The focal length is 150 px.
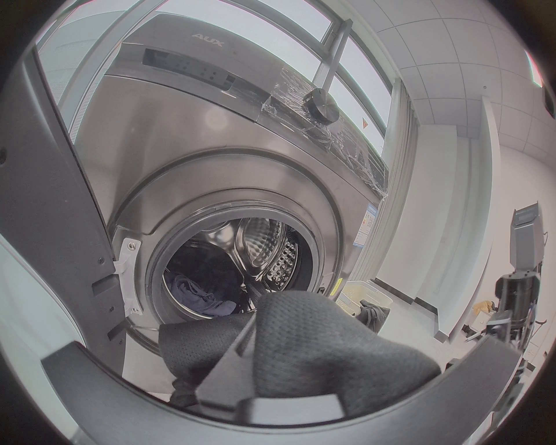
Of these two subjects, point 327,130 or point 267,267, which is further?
point 267,267

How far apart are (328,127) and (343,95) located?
4.771ft

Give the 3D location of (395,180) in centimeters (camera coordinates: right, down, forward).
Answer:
(140.8, -49.9, 146.3)

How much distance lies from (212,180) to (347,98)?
1.652m

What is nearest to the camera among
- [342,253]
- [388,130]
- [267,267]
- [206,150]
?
[206,150]

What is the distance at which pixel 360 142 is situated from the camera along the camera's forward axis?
26.1 centimetres

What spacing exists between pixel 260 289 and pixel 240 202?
0.411 m

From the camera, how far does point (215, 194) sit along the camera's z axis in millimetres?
177

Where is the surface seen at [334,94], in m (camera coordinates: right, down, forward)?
(0.504, -1.127, 1.017)

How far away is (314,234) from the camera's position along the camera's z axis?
27.6 cm

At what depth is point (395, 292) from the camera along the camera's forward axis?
1.757 m

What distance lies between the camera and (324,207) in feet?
0.870

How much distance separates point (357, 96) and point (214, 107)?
174.7cm

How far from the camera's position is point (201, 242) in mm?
451

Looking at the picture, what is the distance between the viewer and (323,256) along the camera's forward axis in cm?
31.5

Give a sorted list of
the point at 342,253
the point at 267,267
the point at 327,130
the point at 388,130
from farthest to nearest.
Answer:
the point at 388,130
the point at 267,267
the point at 342,253
the point at 327,130

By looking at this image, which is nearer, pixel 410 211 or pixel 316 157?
pixel 316 157

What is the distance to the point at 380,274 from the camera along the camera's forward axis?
203.1cm

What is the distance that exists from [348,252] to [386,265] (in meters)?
2.336

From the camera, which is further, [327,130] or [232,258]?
[232,258]

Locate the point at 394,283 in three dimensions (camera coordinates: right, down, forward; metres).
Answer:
(1.784, 0.943, 1.808)

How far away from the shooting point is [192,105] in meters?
0.126

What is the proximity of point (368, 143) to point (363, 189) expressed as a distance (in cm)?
10.6
